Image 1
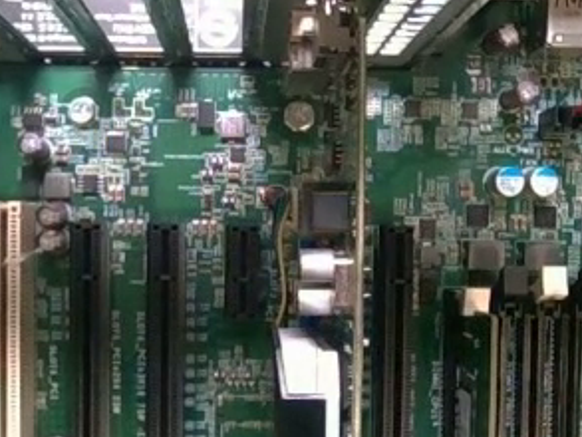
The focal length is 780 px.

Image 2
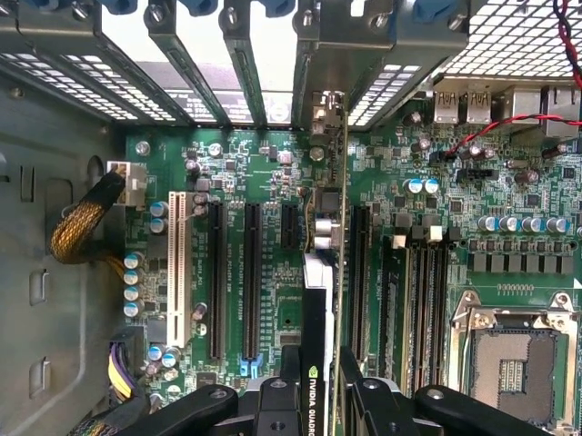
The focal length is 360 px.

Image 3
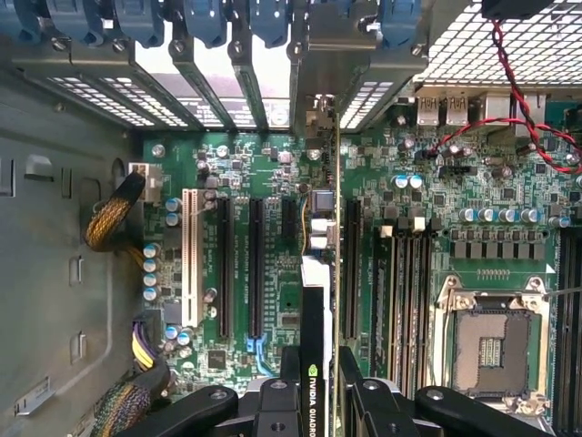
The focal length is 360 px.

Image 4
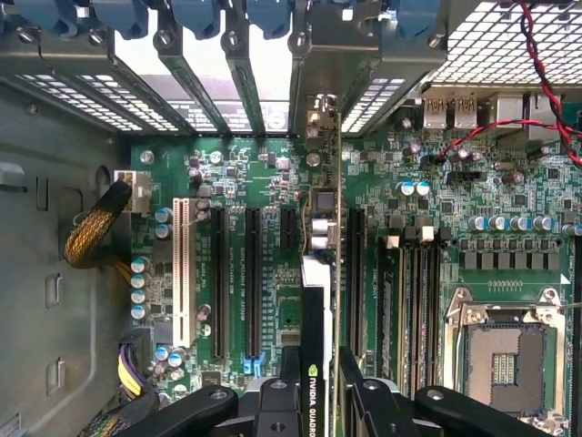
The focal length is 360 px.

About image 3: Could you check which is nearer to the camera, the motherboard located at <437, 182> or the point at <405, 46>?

the point at <405, 46>

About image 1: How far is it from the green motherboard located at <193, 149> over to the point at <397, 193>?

0.057 meters

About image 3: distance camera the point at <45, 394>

0.153 meters

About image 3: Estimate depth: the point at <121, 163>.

0.218 meters

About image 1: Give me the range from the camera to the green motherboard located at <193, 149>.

0.213 meters

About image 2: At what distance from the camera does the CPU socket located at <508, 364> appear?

0.212 meters

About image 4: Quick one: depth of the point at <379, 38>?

0.105 meters

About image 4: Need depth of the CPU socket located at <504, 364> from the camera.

0.221 meters

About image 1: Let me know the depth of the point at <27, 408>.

0.201 meters

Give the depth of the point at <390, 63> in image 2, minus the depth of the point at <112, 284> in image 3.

-0.098 meters

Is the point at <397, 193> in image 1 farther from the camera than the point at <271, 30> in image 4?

yes

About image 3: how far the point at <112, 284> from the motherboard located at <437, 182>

0.211 meters

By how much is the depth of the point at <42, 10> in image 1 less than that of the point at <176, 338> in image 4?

0.036 meters

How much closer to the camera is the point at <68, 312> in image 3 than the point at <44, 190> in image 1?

0.040 meters

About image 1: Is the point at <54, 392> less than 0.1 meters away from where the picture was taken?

no

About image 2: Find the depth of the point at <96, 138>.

0.188 meters

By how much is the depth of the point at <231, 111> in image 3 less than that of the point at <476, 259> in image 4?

0.029 meters

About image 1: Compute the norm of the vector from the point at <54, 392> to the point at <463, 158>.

0.129 meters

